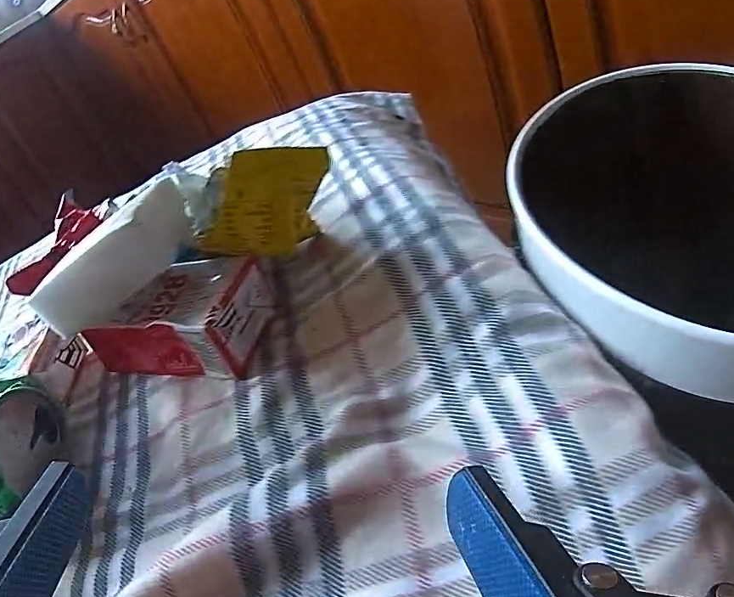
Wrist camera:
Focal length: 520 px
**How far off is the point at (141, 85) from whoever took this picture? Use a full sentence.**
The point at (141, 85) lies at roughly 117.8 centimetres from the camera.

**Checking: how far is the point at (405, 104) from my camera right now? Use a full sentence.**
From the viewpoint of this photo, the point at (405, 104) is 41.9 centimetres away.

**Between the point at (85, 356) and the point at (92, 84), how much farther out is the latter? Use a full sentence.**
The point at (92, 84) is farther from the camera than the point at (85, 356) by 104.9 centimetres.

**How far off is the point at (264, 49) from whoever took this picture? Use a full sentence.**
From where the picture was taken, the point at (264, 49) is about 86.6 centimetres away.

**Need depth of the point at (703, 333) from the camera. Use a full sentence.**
The point at (703, 333) lies at roughly 13.5 centimetres from the camera.

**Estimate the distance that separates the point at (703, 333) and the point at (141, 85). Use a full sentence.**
The estimated distance from the point at (141, 85) to the point at (703, 333) is 135.8 centimetres.

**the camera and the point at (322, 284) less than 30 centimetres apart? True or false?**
true

